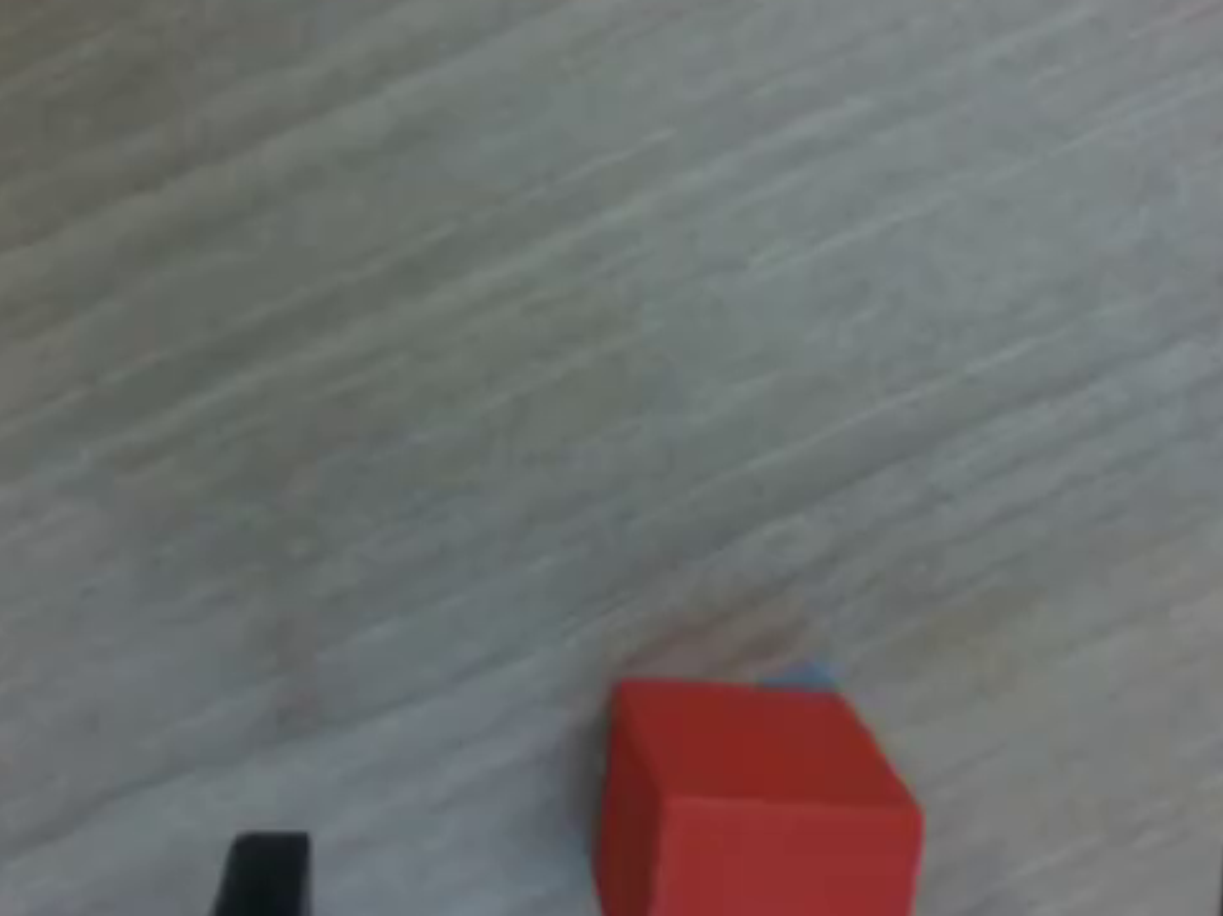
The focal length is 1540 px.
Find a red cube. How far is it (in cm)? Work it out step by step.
Position in the image: (757, 810)
Edges: (605, 808), (917, 808)
Size in pixels = 917 − 605 = 312 px
Physical size ≈ 3.3 cm
Depth = focal length × physical size ÷ size in pixels = 1540 × 3.3 ÷ 312 = 16.3 cm
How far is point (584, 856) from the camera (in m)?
0.176
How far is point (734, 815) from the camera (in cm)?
14.9
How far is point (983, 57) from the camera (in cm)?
15.6
